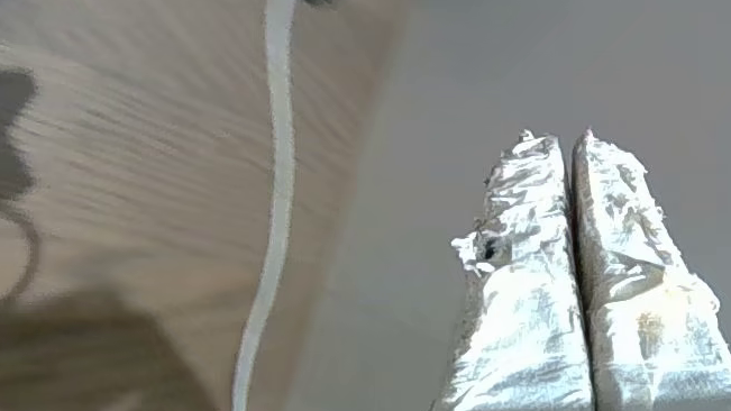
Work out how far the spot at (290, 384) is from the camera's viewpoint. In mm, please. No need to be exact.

Close to 788 mm.

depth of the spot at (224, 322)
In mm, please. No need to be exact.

It's 714 mm away.

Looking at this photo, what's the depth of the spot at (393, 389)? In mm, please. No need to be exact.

The spot at (393, 389) sits about 709 mm away.

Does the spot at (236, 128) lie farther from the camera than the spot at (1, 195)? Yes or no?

yes

